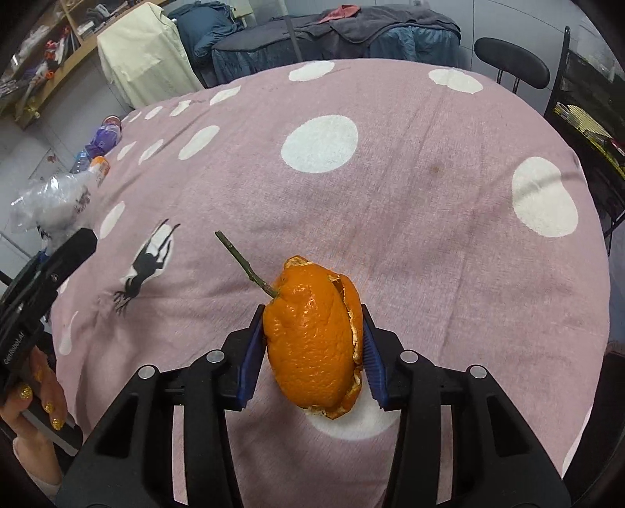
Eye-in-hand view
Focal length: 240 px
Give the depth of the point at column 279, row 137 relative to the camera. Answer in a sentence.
Its depth is about 21.7 cm.
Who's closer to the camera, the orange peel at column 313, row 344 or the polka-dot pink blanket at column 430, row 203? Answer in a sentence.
I'd say the orange peel.
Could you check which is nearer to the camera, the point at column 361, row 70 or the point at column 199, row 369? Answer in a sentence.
The point at column 199, row 369 sits closer.
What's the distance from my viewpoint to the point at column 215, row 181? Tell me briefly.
21.3 cm.
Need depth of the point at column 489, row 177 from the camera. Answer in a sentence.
It's 13.5 cm away.
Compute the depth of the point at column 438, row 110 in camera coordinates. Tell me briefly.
About 17.2 cm.
